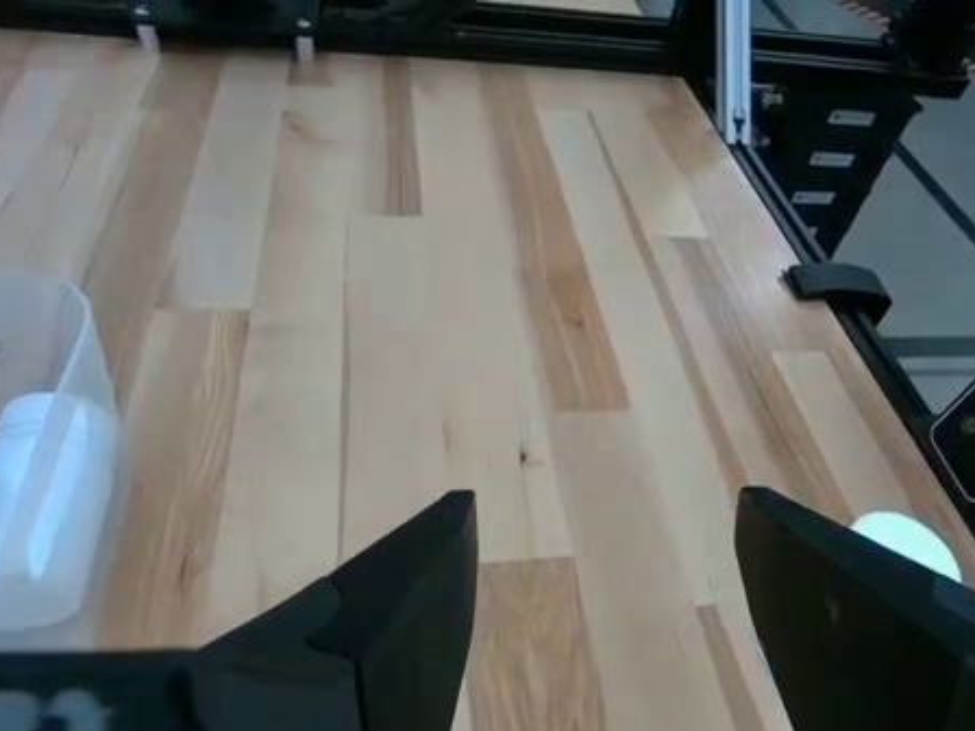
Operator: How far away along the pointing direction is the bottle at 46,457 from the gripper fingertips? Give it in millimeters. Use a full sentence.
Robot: Projected onto the approach axis, the distance from the fingertips to the bottle at 46,457 comes to 91 millimeters.
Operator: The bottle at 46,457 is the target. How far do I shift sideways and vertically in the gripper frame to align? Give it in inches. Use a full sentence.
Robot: To center the bottle at 46,457 on the tool axis, the gripper moves 6.3 inches to the left and 1.2 inches down.
